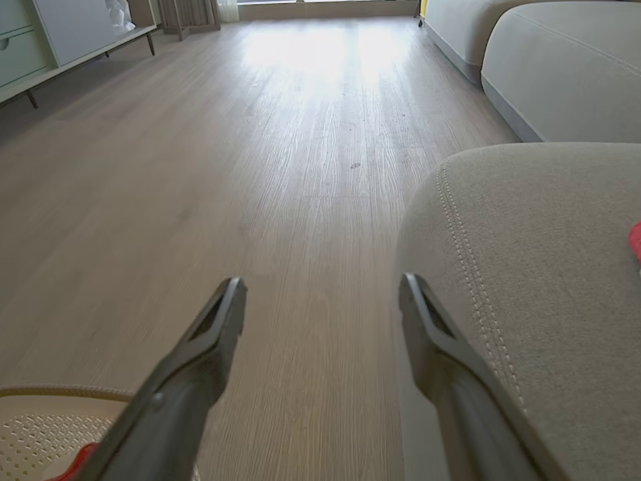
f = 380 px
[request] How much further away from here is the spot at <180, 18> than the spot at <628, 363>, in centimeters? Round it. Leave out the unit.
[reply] 243
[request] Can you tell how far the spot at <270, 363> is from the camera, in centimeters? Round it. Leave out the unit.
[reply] 62
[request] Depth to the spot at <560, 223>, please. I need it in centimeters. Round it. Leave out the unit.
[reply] 30
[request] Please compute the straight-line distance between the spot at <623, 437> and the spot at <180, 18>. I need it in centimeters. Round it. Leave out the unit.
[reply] 317
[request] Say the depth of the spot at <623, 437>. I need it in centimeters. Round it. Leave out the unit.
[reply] 18
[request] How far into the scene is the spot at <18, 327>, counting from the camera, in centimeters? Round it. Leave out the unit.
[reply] 70
